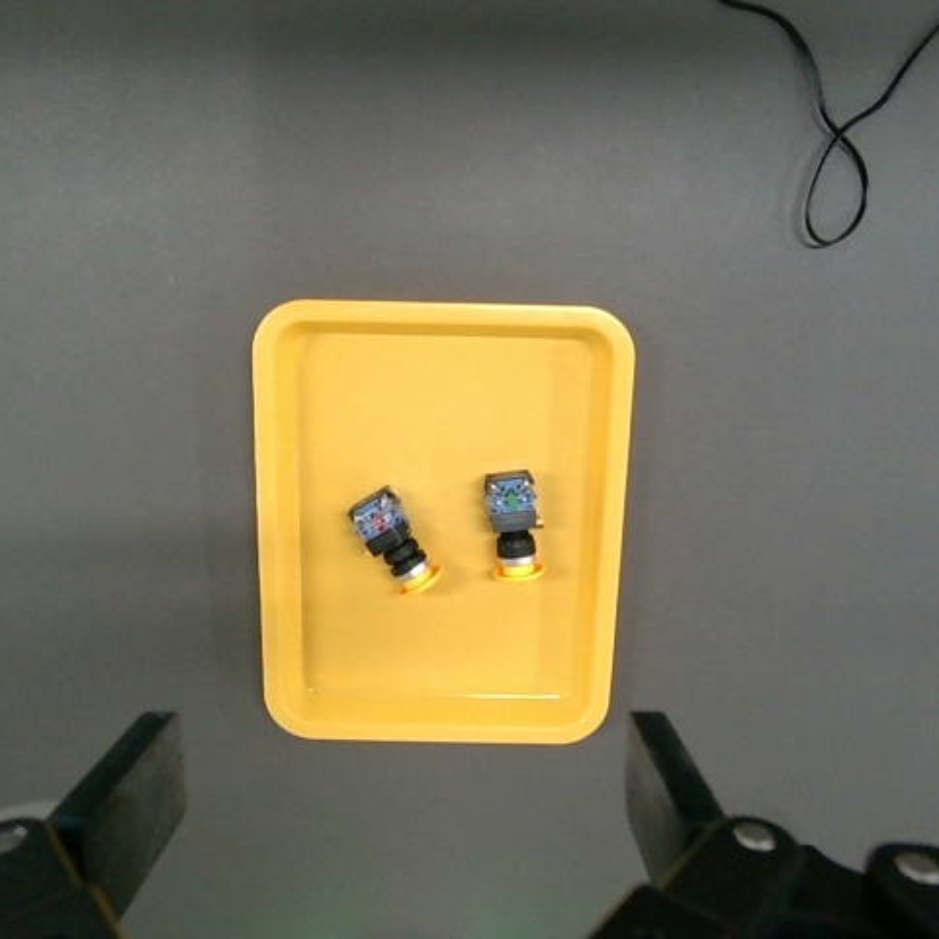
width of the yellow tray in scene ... 26.8 centimetres
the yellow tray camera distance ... 55.4 centimetres
